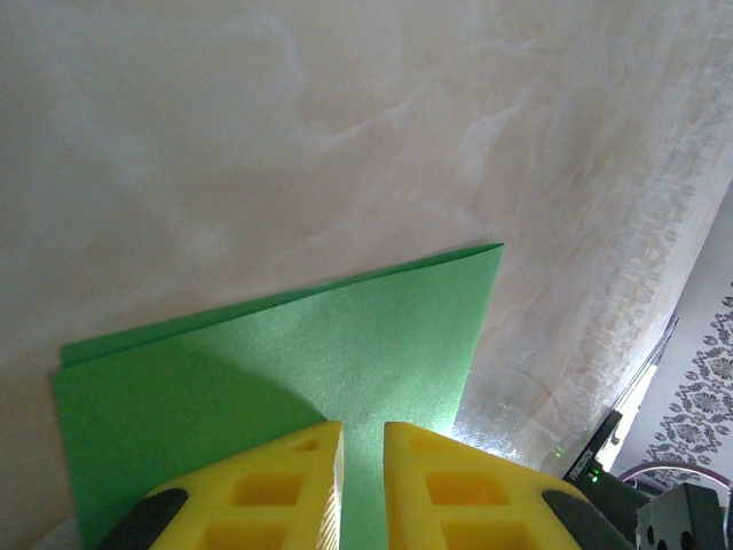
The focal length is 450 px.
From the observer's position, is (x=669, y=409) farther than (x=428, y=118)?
Yes

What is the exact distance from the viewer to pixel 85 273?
0.05 metres

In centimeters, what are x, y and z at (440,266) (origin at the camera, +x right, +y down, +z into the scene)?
(1.8, -0.3, 9.8)

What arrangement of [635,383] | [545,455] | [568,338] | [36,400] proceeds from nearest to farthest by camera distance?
[36,400], [568,338], [545,455], [635,383]

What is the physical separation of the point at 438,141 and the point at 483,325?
0.07 m

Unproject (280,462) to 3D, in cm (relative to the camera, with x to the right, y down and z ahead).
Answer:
(-1.3, 3.0, 7.3)

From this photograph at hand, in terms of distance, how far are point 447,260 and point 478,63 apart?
0.04 m

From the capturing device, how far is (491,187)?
103 millimetres

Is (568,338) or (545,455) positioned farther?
(545,455)

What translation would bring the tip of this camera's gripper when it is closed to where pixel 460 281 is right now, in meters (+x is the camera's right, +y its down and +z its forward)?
(0.023, -0.034, 0.013)

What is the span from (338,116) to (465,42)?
3.1cm

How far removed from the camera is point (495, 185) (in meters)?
0.10

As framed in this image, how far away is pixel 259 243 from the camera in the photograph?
0.06 m

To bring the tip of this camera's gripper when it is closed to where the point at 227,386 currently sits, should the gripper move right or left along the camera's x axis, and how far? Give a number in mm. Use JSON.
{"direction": "left", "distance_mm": 20}

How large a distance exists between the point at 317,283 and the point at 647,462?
818 millimetres

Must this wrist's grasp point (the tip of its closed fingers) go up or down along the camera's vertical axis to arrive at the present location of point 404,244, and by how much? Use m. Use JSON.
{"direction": "up", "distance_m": 0.041}

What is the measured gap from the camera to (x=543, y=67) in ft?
0.32

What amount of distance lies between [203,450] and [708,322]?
69.1 centimetres

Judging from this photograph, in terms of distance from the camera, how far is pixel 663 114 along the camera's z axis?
0.596ft

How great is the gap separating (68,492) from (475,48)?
92mm

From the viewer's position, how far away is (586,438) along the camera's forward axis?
1.315ft

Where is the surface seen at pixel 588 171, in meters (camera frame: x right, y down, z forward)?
(0.073, -0.034, 0.143)

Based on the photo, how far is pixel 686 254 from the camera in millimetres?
416

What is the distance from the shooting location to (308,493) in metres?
0.06

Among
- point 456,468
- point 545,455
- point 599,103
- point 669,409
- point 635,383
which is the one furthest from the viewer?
point 669,409

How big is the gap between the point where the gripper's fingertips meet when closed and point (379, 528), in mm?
53

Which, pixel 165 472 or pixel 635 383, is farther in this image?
pixel 635 383
